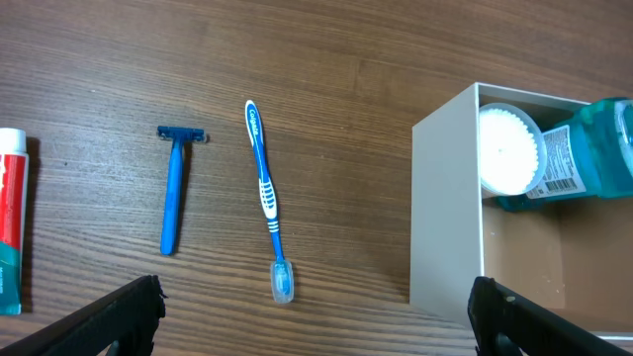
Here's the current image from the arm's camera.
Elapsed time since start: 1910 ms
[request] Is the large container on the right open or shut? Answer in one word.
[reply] Open
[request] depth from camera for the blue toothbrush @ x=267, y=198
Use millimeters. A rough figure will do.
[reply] Approximately 289 mm.
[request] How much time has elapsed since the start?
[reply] 1910 ms have elapsed since the start.
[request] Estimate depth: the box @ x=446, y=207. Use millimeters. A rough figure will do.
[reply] Approximately 264 mm.
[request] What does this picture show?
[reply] A razor, a toothbrush and a toothpaste tube lie on a brown wooden surface beside a box holding a teal bottle and a round white container, with two dark gripper fingers at the bottom.
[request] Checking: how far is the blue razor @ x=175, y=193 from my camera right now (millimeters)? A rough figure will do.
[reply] Approximately 273 mm.
